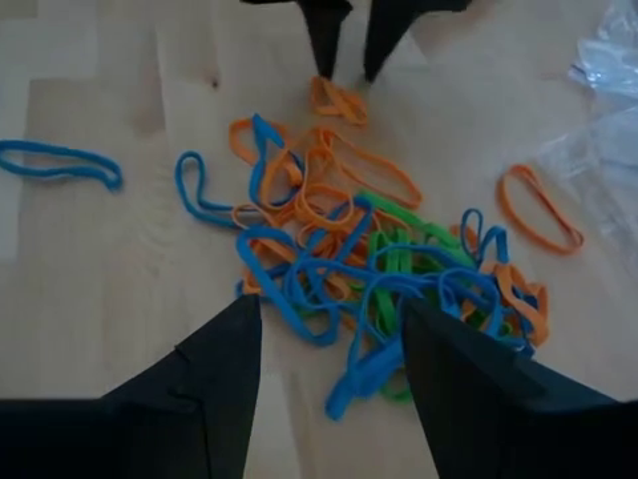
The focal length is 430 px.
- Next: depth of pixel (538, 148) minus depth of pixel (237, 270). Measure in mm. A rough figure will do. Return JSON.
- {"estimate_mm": 101}
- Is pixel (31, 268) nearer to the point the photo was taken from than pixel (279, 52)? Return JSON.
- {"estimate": true}
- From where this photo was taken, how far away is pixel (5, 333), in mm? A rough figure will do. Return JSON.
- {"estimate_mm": 199}
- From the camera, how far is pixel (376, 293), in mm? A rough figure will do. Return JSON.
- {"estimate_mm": 228}
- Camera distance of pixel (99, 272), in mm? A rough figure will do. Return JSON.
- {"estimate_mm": 224}
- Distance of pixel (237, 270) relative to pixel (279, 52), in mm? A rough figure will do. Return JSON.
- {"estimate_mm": 191}
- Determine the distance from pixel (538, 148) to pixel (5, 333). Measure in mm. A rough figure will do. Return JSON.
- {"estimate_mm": 369}
